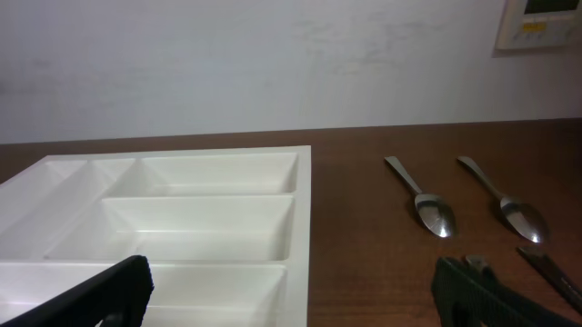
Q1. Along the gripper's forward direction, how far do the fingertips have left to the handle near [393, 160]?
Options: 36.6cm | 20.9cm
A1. 36.6cm

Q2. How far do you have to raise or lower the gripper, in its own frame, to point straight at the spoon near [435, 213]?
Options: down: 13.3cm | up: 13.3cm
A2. down: 13.3cm

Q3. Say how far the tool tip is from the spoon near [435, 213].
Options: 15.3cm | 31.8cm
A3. 31.8cm

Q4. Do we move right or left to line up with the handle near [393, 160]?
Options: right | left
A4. right

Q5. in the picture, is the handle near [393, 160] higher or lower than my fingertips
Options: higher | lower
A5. higher

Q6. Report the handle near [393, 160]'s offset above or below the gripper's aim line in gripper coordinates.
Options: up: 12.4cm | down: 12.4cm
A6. down: 12.4cm

